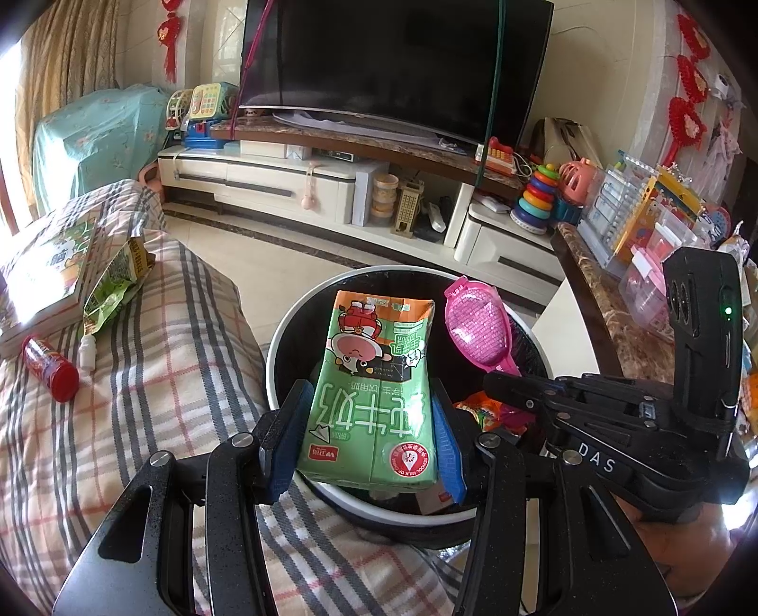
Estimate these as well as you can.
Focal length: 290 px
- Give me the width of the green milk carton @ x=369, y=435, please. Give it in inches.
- 1.7 in
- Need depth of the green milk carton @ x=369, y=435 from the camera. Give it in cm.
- 9.5 cm
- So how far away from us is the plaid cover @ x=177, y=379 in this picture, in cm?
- 16.6 cm
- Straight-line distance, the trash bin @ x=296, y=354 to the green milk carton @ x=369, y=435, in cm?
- 12.0 cm
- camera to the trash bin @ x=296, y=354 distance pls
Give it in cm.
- 20.3 cm
